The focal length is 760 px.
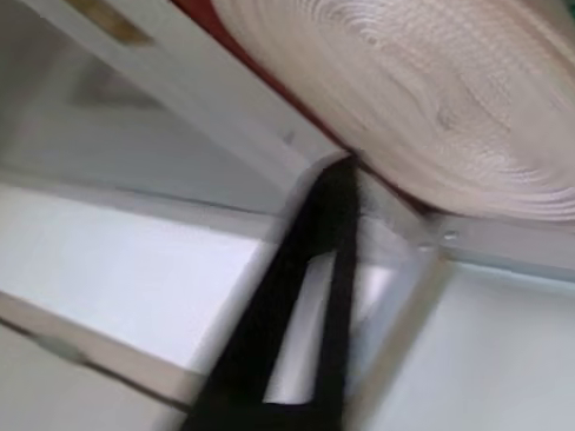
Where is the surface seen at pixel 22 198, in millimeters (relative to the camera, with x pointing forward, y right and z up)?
(1143, -354, 25)

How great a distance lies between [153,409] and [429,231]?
16.37 inches

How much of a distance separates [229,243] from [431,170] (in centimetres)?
36.1

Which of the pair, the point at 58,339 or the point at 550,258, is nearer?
the point at 550,258

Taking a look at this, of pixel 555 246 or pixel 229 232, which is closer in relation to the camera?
pixel 555 246

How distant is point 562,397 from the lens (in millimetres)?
450

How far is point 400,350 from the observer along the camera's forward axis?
0.509 meters

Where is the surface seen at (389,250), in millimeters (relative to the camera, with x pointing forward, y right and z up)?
(577, 78, -26)

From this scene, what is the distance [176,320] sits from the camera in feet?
2.653

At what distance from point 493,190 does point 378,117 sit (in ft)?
0.305

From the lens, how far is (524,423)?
1.509 feet

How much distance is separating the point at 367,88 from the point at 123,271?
549 mm

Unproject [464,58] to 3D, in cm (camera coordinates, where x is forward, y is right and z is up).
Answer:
(36.4, 8.6, 7.7)

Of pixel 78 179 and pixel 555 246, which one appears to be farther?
pixel 78 179

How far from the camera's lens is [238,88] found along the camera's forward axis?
1.381ft

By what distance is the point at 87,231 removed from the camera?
3.277ft

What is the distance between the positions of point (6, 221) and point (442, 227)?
0.779 meters

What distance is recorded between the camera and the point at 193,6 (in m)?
0.406

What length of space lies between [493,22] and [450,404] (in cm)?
27.3

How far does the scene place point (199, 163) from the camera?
2.055 feet

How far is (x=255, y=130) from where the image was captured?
0.446 metres
